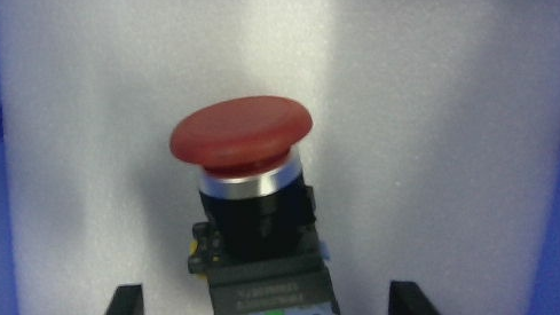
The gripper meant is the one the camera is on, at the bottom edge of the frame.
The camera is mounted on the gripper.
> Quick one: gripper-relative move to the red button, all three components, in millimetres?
7 left; 54 up; 17 back
